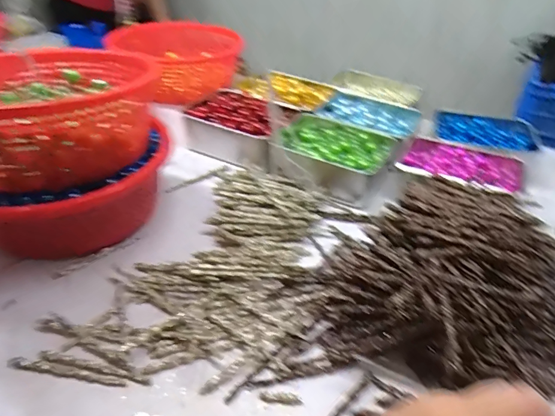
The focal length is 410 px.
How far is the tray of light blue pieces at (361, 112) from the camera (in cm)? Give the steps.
Opposite edges: (323, 105), (417, 127)
Real size ≈ 23.8 cm
Size in the image = √((417 - 323)² + (127 - 105)²) = 97 px
Depth = focal length × real size / size in the image = 410 × 23.8 / 97 = 100.6 cm
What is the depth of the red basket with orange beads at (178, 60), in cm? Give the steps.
Opposite edges: (104, 46), (243, 46)
Real size ≈ 39.4 cm
Size in the image = 243 - 104 = 139 px
Depth = focal length × real size / size in the image = 410 × 39.4 / 139 = 116.2 cm
